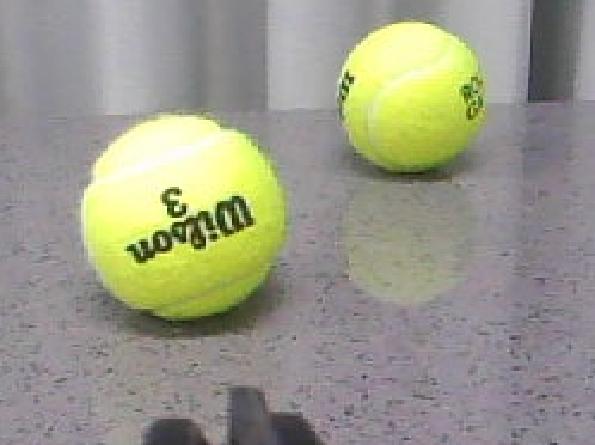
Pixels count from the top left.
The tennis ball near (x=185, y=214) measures 6.6 cm across.
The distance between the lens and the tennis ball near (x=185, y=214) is 36.4 cm.
